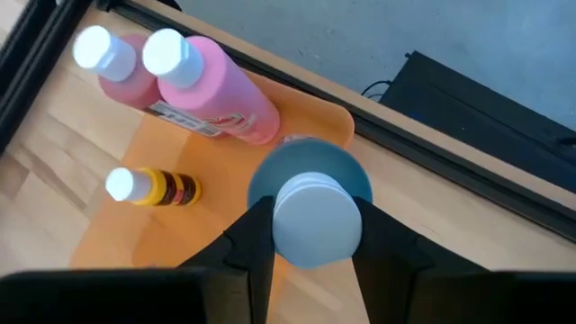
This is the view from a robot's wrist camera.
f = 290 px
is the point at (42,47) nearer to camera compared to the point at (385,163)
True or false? false
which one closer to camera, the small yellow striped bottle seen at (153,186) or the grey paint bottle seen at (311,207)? the grey paint bottle
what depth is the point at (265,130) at 0.278 m
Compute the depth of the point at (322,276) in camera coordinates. 0.281 m
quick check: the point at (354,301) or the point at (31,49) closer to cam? the point at (354,301)
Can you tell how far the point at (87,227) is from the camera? 0.355 m
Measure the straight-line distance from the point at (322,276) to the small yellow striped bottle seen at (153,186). 0.177 m
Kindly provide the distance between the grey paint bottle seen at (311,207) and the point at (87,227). 0.372 m
